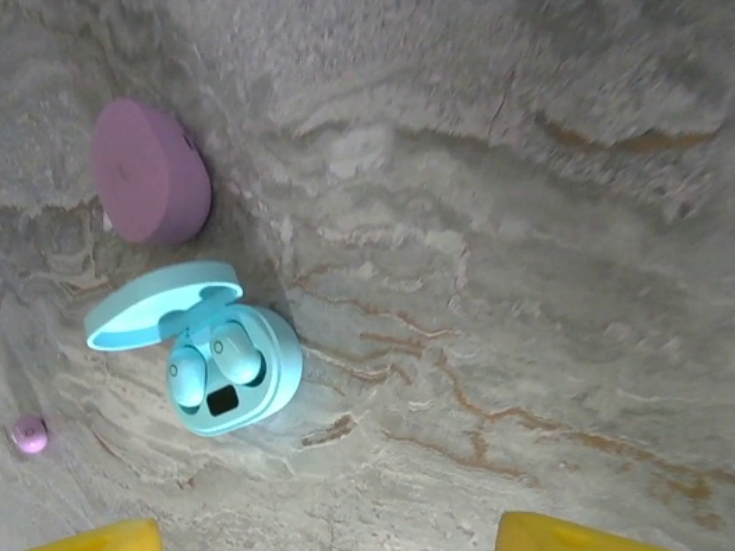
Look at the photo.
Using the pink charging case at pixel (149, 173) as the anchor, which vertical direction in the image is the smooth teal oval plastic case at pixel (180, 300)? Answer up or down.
down
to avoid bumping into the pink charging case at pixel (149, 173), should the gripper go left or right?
right
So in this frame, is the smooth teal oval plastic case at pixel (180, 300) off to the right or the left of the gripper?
left
